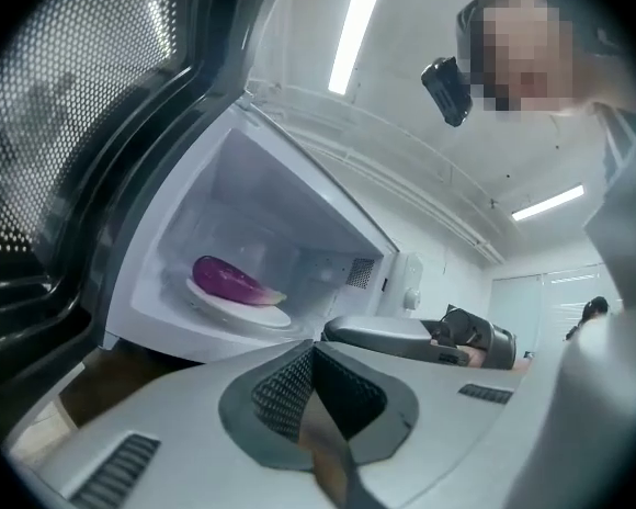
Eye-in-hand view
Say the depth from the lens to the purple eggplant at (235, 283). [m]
0.20 m
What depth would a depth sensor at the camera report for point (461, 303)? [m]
2.62 m
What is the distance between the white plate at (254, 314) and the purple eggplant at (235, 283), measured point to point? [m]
0.05 m
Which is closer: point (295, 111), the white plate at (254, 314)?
the white plate at (254, 314)
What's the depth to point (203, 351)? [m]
0.12 m
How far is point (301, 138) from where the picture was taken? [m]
2.15 m
